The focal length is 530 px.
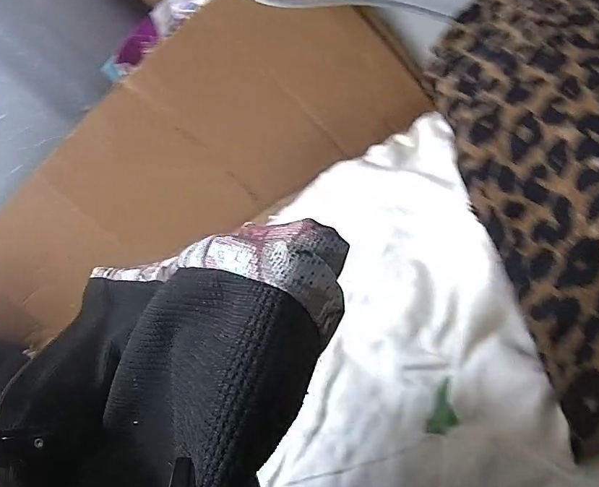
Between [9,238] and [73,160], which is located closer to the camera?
[73,160]

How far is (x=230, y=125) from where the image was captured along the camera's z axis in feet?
1.775

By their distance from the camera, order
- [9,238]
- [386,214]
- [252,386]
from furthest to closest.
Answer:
[9,238] > [386,214] > [252,386]

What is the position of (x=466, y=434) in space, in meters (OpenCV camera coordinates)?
(0.088, 0.094, 0.255)

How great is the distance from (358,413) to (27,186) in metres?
0.541

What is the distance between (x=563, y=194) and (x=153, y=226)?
52.4cm

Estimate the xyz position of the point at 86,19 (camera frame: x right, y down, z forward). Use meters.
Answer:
(-0.291, -0.338, 0.693)

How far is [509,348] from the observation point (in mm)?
270

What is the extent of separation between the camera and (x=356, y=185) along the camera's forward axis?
449 mm

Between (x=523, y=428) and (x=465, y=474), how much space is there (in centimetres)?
3.7

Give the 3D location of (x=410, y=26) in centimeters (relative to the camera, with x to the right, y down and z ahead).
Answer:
(10.2, -19.5, 44.7)

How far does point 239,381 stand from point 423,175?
326 millimetres

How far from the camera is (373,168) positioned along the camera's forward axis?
44.6 centimetres

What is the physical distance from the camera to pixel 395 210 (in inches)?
16.10

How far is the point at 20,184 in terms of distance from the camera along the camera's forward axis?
68.3 centimetres

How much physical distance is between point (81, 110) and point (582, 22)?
57.9 centimetres

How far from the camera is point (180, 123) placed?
54.6 cm

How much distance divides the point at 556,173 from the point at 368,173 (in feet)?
0.714

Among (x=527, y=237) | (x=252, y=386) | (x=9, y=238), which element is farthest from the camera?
(x=9, y=238)

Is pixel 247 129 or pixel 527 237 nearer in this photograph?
pixel 527 237

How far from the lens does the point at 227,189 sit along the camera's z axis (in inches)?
23.76

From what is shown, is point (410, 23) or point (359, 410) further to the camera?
point (410, 23)

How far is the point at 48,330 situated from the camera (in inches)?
34.06
